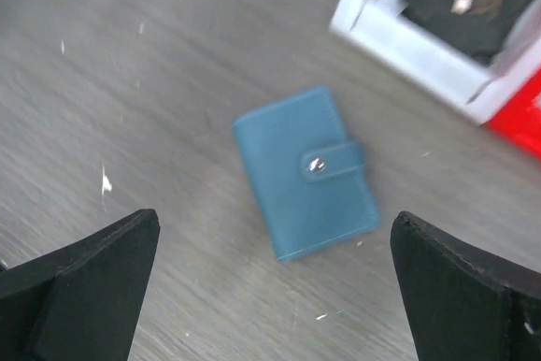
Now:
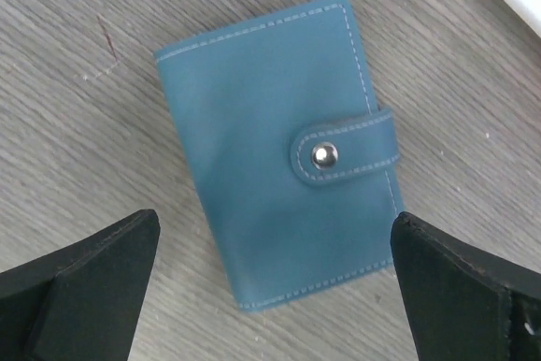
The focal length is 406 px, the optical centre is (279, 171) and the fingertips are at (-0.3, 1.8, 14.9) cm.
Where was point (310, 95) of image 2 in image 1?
[308, 135]
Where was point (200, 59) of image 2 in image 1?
[252, 122]
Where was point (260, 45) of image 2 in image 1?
[282, 113]
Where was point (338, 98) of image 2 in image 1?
[324, 135]
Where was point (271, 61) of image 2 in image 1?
[287, 120]
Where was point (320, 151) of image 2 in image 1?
[315, 162]
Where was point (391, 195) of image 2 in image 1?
[362, 188]
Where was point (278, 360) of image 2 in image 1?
[308, 308]
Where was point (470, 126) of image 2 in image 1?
[414, 149]
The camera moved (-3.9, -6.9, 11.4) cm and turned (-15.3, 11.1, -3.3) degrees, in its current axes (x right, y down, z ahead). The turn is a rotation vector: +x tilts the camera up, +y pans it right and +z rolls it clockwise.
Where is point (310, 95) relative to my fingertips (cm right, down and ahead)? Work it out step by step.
In image 1: (308, 135)
Lens distortion: small
With the camera's turn undone = (308, 135) rotated by (15.3, -11.1, 3.3) degrees = (233, 19)
Disparity in x = 233 - 310 = -77 px
Pixels from centre = 233 - 279 = -46 px
Depth = (focal length * move right - pixels from centre * move ahead) / disparity = (406 * (-3.9) - (-46) * 11.4) / (-77) = (-1583.4 - (-524.4)) / (-77) = -1059 / (-77) = 13.8 cm
Right of the camera = (x - centre x) * depth / focal length = (310 - 279) * 13.8 / 406 = 1.1 cm
Down from the camera = (y - centre y) * depth / focal length = (95 - 171) * 13.8 / 406 = -2.6 cm
Offset = (right, down, depth) - fingertips = (1.1, -2.6, 13.8) - (-0.3, 1.8, 14.9) = (1.4, -4.4, -1.1) cm
Would the fingertips close on that exact spot? no
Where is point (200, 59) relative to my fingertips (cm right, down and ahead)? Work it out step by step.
In image 1: (252, 122)
Lens distortion: small
With the camera's turn undone = (252, 122) rotated by (15.3, -11.1, 3.3) degrees = (172, -3)
Disparity in y = -3 - 59 = -62 px
Pixels from centre = -3 - 171 = -174 px
Depth = (focal length * move down - pixels from centre * move ahead) / disparity = (406 * (-6.9) - (-174) * 11.4) / (-62) = (-2801.4 - (-1983.6)) / (-62) = -817.8 / (-62) = 13.2 cm
Right of the camera = (x - centre x) * depth / focal length = (200 - 279) * 13.2 / 406 = -2.6 cm
Down from the camera = (y - centre y) * depth / focal length = (59 - 171) * 13.2 / 406 = -3.6 cm
Offset = (right, down, depth) - fingertips = (-2.6, -3.6, 13.2) - (-0.3, 1.8, 14.9) = (-2.3, -5.4, -1.7) cm
Would the fingertips close on that exact spot? no
